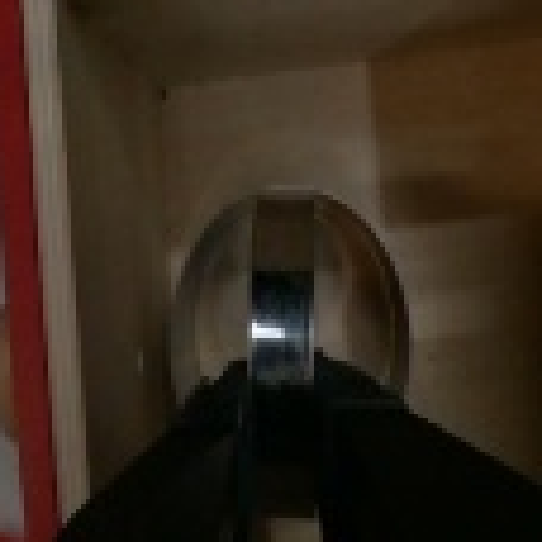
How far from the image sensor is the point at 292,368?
0.401 feet

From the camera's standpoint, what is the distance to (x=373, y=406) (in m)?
0.12

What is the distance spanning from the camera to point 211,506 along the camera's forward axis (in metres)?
0.09

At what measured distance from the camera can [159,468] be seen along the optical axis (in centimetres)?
9.7

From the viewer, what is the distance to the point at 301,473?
0.403 ft

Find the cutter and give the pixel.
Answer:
(282, 297)
